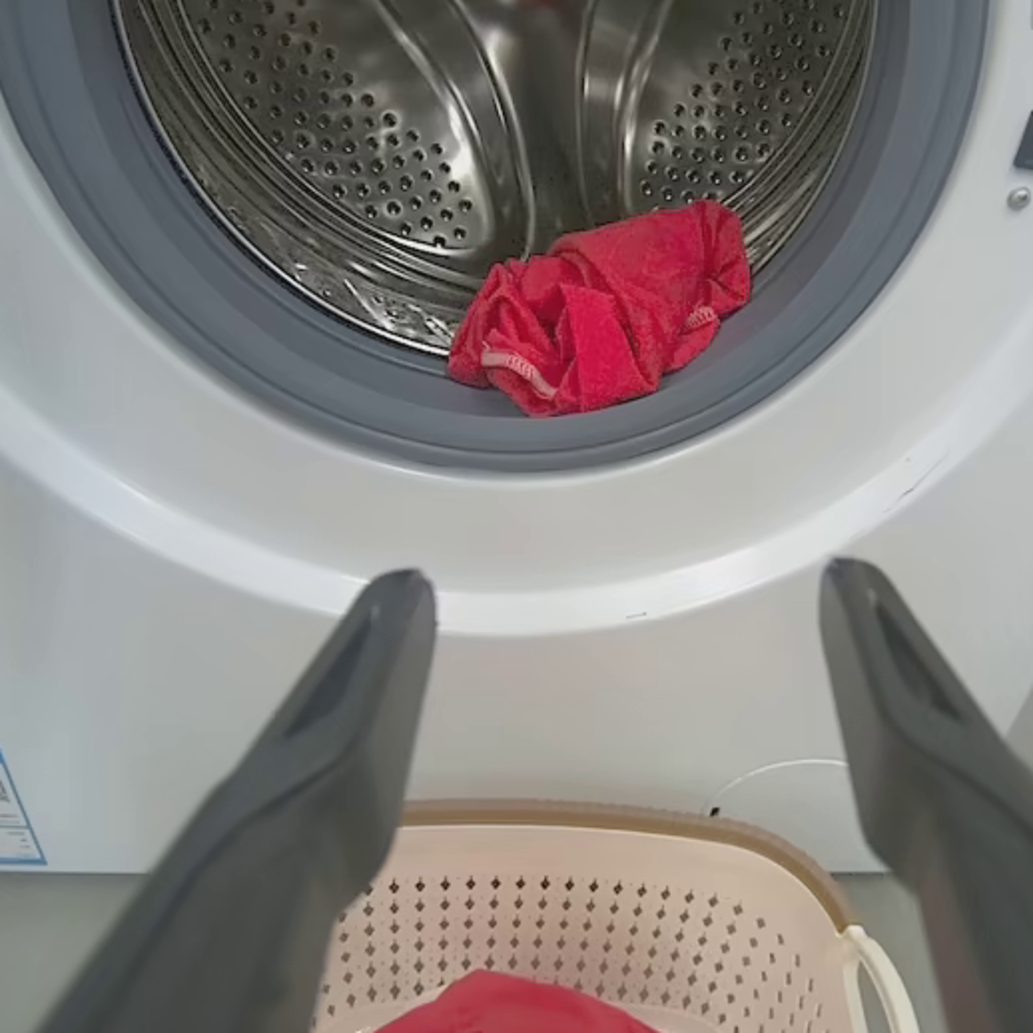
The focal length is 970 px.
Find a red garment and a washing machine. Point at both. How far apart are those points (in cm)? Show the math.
Red garment: pixel (591, 318), depth: about 40.9 cm
Washing machine: pixel (6, 78), depth: about 30.4 cm
Offset across the image: about 19.1 cm
Depth offset = 40.9 - 30.4 = 10.5 cm
Total distance = sqrt(offset across the image^2 + depth offset^2) = sqrt(19.1^2 + 10.5^2) = 21.8 cm
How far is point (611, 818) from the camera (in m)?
0.47
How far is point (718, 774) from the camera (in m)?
0.52
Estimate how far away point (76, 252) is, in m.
0.34
